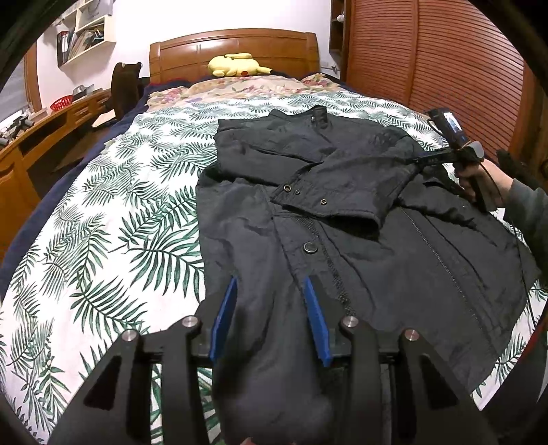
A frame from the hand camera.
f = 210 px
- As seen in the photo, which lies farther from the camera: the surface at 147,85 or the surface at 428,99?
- The surface at 147,85.
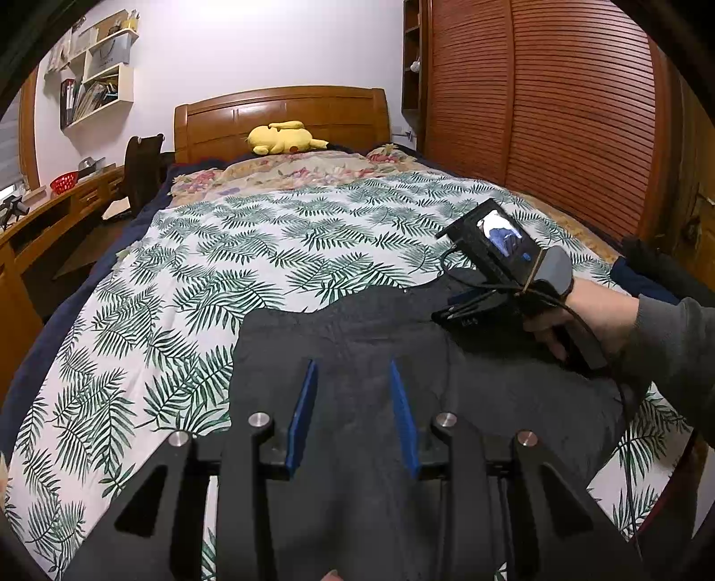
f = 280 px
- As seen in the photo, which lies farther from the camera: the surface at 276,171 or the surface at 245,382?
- The surface at 276,171.
